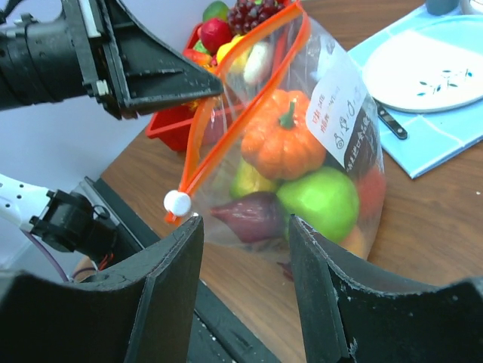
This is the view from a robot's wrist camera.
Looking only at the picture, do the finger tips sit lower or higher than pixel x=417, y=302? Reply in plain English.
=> In the picture, the finger tips appear higher than pixel x=417, y=302.
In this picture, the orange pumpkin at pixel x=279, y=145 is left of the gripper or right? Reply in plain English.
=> Right, that's it.
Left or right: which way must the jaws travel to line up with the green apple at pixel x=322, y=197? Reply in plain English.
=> Right!
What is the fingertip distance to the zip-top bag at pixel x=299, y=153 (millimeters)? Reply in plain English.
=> It measures 107 mm.
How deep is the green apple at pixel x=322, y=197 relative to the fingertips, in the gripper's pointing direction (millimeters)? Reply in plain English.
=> Approximately 69 mm.
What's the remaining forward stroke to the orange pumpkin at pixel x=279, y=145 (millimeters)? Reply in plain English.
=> The orange pumpkin at pixel x=279, y=145: 92 mm.
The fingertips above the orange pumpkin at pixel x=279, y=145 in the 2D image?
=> No.
